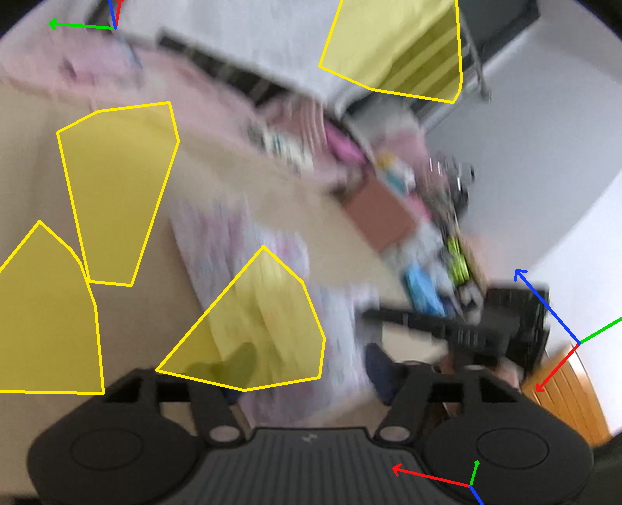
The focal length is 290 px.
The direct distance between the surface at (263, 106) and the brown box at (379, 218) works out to forty-nine centimetres.
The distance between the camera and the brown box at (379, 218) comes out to sixty-eight centimetres.
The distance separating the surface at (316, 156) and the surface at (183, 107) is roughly forty-three centimetres.
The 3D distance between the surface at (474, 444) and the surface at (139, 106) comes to fifty-three centimetres.
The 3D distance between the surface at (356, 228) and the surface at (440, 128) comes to ninety-two centimetres.
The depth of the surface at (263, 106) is seventy-five centimetres.
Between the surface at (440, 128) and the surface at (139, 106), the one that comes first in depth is the surface at (139, 106).
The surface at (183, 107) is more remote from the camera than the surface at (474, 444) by thirty-nine centimetres.
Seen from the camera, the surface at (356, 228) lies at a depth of seventy-one centimetres.
